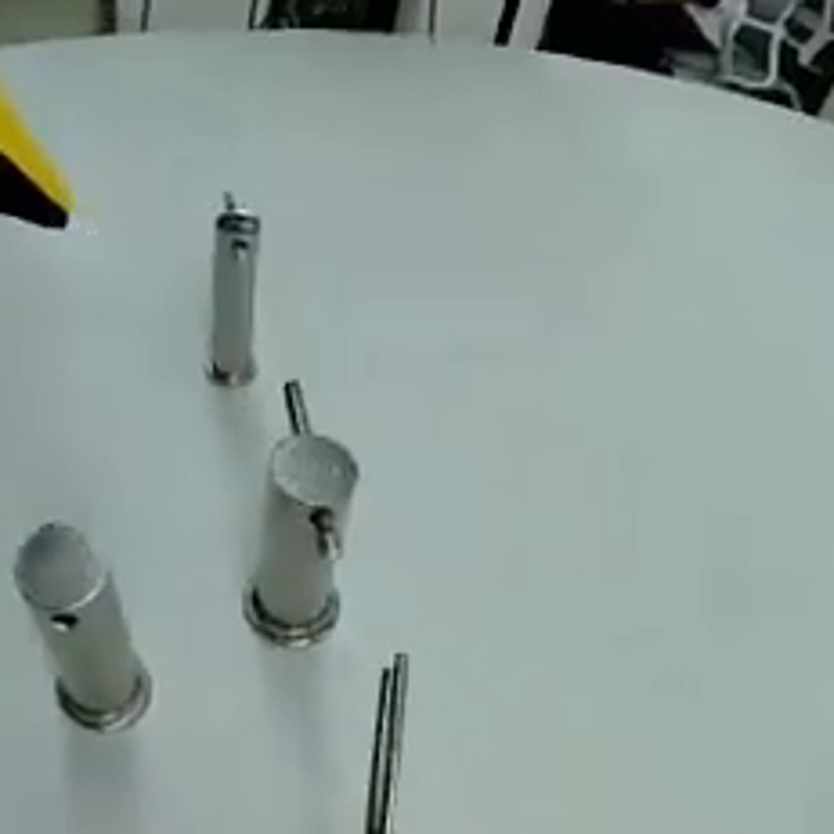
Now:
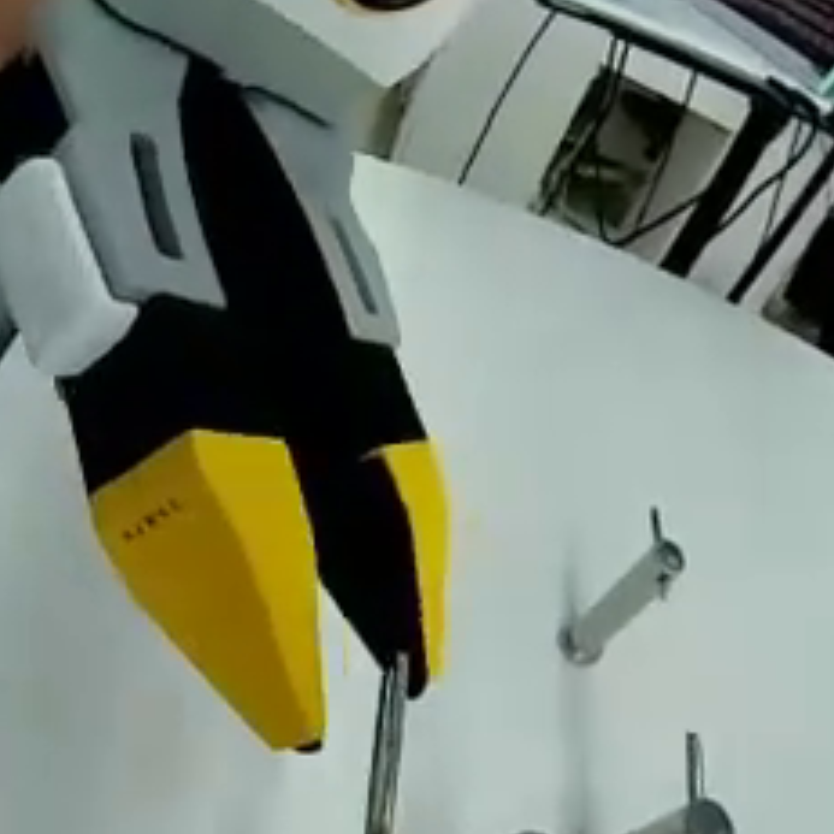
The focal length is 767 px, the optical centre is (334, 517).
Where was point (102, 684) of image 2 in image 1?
out of view
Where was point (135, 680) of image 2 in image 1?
out of view
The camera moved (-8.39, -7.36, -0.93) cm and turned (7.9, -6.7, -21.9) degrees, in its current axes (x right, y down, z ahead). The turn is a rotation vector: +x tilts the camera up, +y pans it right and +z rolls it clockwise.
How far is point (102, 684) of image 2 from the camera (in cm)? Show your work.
Same point in image 1: out of view, so can't triangulate
Estimated depth ≈ 22.4 cm
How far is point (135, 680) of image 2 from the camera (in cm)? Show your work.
Same point in image 1: out of view, so can't triangulate
Estimated depth ≈ 22.7 cm
